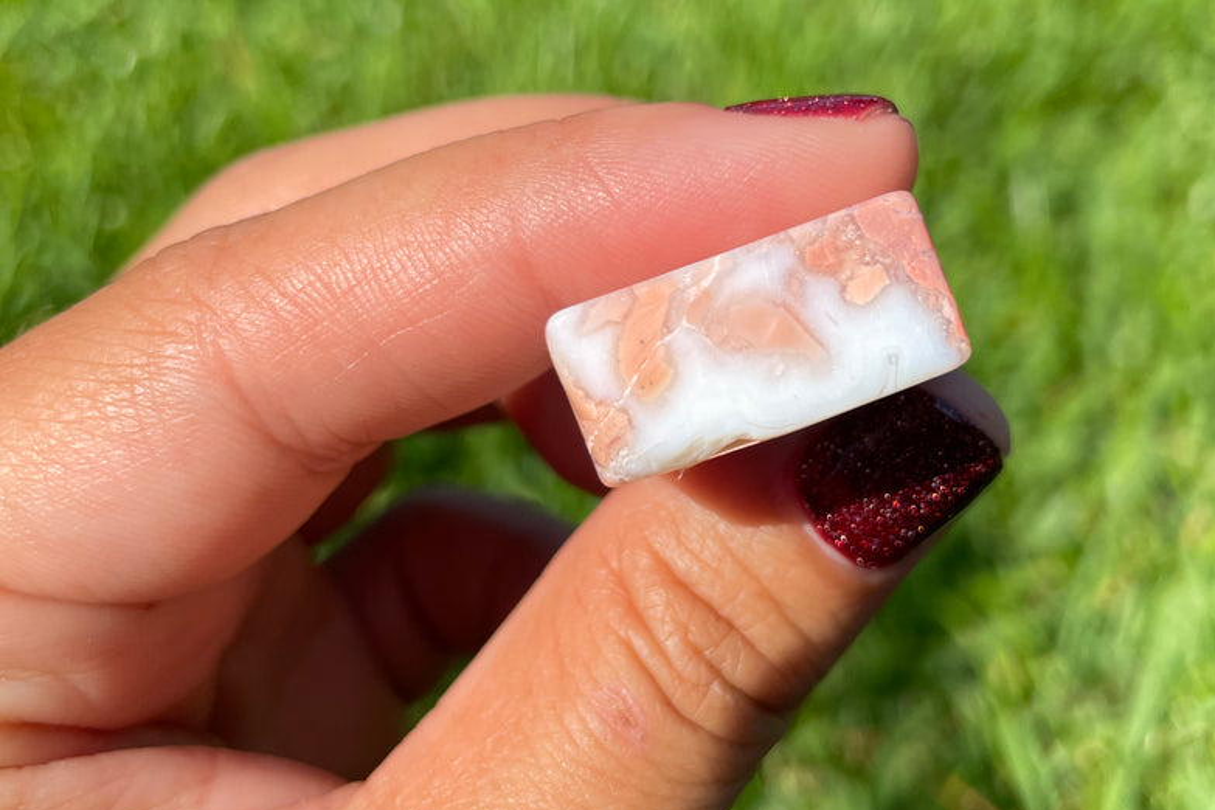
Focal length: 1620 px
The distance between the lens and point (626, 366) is 12.5 cm.
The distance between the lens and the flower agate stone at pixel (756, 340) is 12.5 cm.
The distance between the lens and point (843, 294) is 12.6 cm.
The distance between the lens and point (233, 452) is 14.9 cm.
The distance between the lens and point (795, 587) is 13.7 cm.
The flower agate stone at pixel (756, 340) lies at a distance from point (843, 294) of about 0.8 cm.
